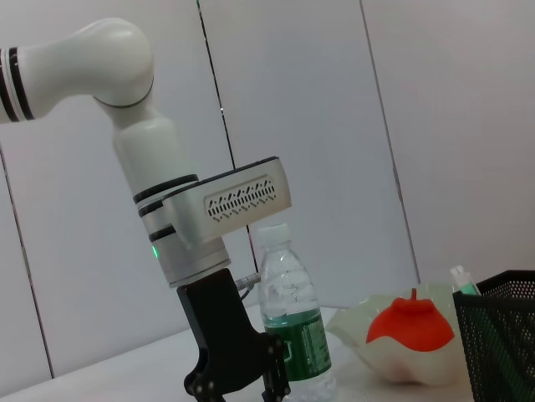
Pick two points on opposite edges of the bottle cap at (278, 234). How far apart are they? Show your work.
Actual span ≈ 3.1 cm
Edges: (259, 238), (289, 232)
Span in the image = sqrt((289 - 259)^2 + (238 - 232)^2) = 31 px
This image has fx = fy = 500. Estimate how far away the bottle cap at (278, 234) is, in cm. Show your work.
Distance = focal length * actual span / span in the image = 500 * 3.1 / 31 = 50.0 cm
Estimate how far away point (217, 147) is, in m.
0.992
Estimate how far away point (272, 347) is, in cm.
42.8
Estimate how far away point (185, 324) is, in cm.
93.5
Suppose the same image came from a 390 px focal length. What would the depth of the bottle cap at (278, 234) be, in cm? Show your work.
Distance = focal length * actual span / span in the image = 390 * 3.1 / 31 = 39.0 cm
